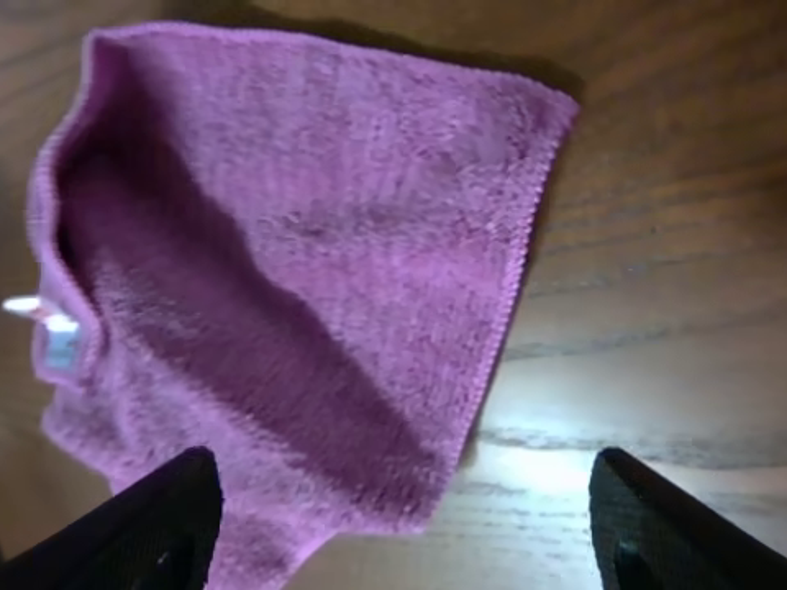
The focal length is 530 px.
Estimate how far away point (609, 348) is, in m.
0.145
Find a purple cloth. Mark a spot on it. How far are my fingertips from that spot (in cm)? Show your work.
Where the fingertips would meet: pixel (397, 488), depth ≈ 9.5 cm
Purple cloth: pixel (289, 179), depth ≈ 17.5 cm
Ahead = object depth − fingertip depth = 17.5 − 9.5 = 8.0 cm
Right of the fingertips ≈ -3.6 cm
Down from the fingertips ≈ -7.2 cm
Total distance = √(ahead² + right² + down²) = √(8.0² + (-3.6)² + (-7.2)²) = 11.3 cm
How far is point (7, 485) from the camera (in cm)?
40.2
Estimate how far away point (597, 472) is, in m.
0.086
